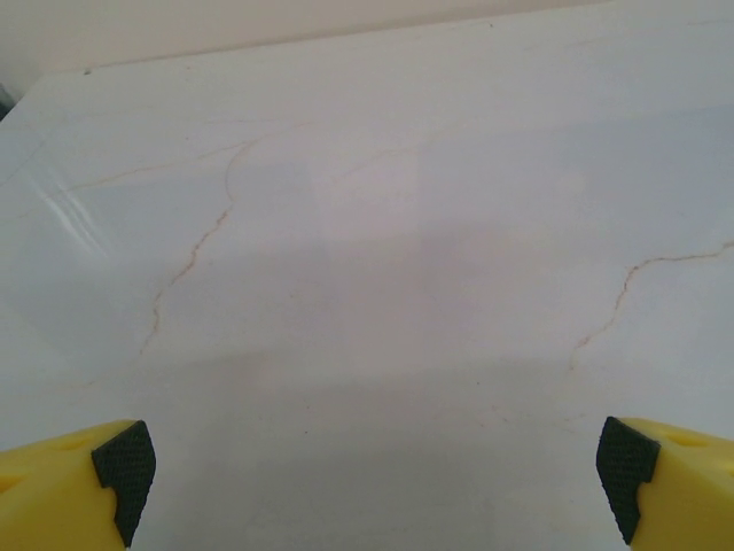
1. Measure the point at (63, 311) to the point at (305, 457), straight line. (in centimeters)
about 14.6 centimeters
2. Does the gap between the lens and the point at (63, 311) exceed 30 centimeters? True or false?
false
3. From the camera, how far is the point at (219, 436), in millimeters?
about 169 millimeters
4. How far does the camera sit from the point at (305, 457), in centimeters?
about 16.1 centimeters
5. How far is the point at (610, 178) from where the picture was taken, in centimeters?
about 24.0 centimeters
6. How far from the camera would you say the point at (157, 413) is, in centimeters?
about 17.8 centimeters
